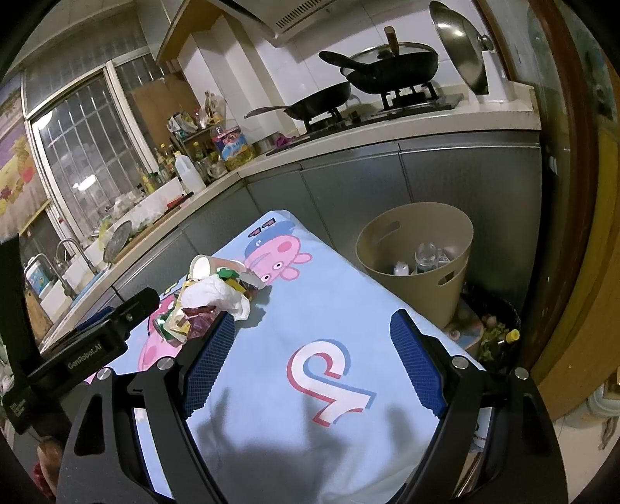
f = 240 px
Taking depth into account, point (144, 194) and point (183, 315) are 127.4 cm apart.
By my estimate, point (422, 260) is 35.2 cm from the camera.
Along the camera's viewing axis, point (187, 111) is 118.9 cm out.
Point (183, 315) is at a depth of 35.0 cm.
